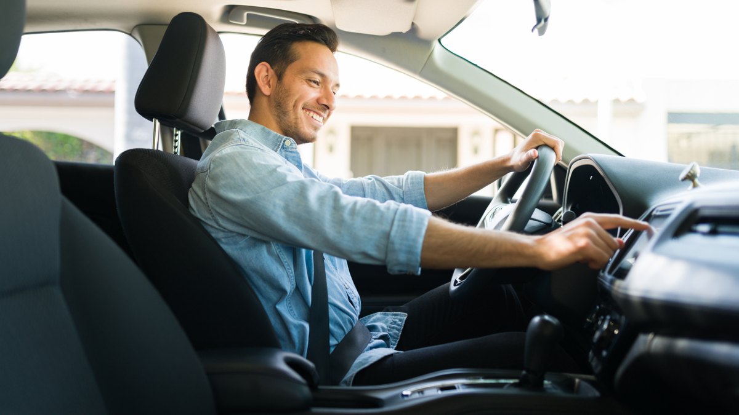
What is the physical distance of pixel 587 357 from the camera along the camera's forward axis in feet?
4.25

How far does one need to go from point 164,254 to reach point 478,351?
615 mm

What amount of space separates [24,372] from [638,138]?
773 centimetres

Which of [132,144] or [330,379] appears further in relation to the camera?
[132,144]

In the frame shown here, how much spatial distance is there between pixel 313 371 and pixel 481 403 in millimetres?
290

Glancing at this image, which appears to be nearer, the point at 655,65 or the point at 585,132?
the point at 585,132

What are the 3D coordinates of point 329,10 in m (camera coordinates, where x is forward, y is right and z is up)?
(2.20, -0.13, 0.64)

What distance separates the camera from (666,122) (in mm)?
7469

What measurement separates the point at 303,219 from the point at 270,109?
553 mm

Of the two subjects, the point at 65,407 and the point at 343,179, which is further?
the point at 343,179

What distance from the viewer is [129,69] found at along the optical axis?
284 centimetres

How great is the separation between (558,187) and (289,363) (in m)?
1.51

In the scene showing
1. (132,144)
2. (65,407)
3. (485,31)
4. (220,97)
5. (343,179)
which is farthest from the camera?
(132,144)

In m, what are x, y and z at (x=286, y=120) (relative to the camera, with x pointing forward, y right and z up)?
(1.67, -0.20, 0.21)

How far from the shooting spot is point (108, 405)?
3.44ft

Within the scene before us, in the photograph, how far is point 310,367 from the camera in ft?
3.83

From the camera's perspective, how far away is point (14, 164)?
988 mm

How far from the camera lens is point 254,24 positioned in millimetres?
2340

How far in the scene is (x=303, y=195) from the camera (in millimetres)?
1231

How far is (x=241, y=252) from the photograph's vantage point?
4.44 ft

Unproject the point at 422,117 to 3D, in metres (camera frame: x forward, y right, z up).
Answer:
(7.71, 0.59, 1.02)

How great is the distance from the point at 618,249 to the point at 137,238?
33.3 inches

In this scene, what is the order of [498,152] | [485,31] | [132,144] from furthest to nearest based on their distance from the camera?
[498,152] > [132,144] > [485,31]
